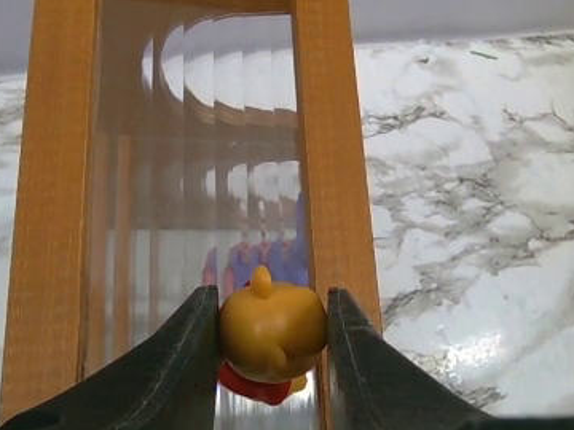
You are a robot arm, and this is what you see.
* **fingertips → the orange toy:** 1.8 cm.
